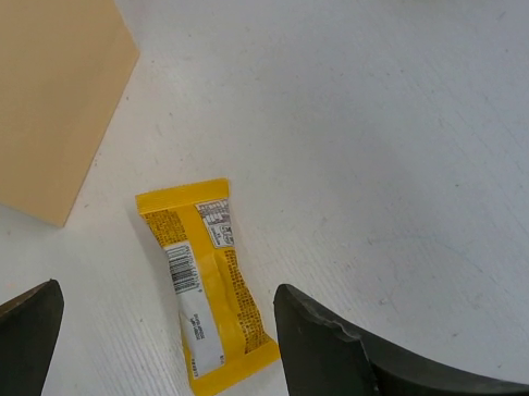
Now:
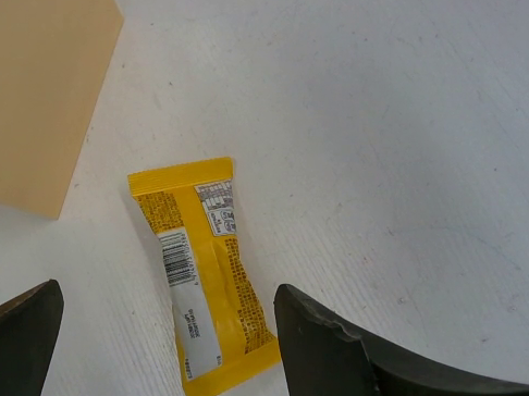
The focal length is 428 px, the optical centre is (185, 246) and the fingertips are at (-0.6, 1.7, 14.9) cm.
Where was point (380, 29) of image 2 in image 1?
[353, 66]
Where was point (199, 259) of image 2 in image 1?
[202, 269]
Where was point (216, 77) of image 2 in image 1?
[211, 109]
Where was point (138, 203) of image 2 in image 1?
[145, 221]
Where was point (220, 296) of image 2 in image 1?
[221, 301]
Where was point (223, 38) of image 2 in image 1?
[216, 74]
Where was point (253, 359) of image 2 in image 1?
[252, 358]
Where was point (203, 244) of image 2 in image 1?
[205, 255]
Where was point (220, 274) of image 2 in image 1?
[221, 282]
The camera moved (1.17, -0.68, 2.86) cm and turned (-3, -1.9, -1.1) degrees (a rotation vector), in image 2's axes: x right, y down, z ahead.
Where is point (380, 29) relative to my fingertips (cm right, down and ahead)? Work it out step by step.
Same point in image 1: (353, 66)
Lens distortion: small
Without the rotation = (353, 66) rotated by (3, 1.9, 1.1) degrees = (378, 40)
Parallax in y = 40 - 29 = 11 px
Pixels from centre = 40 - 246 = -206 px
Depth = (focal length × move down - pixels from centre × move ahead) / parallax = (428 × (-0.68) - (-206) × 2.86) / 11 = (-291.04 - (-589.16)) / 11 = 298.12 / 11 = 27.1 cm
Right of the camera ≈ 12.5 cm
Down from the camera ≈ -13.9 cm
From the fingertips = (right, down, depth) - fingertips = (12.5, -13.9, 27.1) - (-0.6, 1.7, 14.9) = (13.1, -15.6, 12.2) cm
Would the fingertips close on that exact spot? no
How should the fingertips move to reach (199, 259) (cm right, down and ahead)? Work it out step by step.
Same point in image 1: (202, 269)
Lens distortion: small
Without the rotation = (202, 269) rotated by (3, 1.9, 1.1) degrees = (216, 247)
Parallax in x = 216 - 199 = 17 px
Pixels from centre = 216 - 185 = 31 px
Depth = (focal length × move right - pixels from centre × move ahead) / parallax = (428 × 1.17 - 31 × 2.86) / 17 = (500.76 - 88.66) / 17 = 412.1 / 17 = 24.2 cm
Right of the camera = (x - centre x) × depth / focal length = (199 - 185) × 24.2 / 428 = 0.8 cm
Down from the camera = (y - centre y) × depth / focal length = (259 - 246) × 24.2 / 428 = 0.7 cm
From the fingertips = (right, down, depth) - fingertips = (0.8, 0.7, 24.2) - (-0.6, 1.7, 14.9) = (1.4, -1.0, 9.3) cm
Would the fingertips close on that exact spot? no
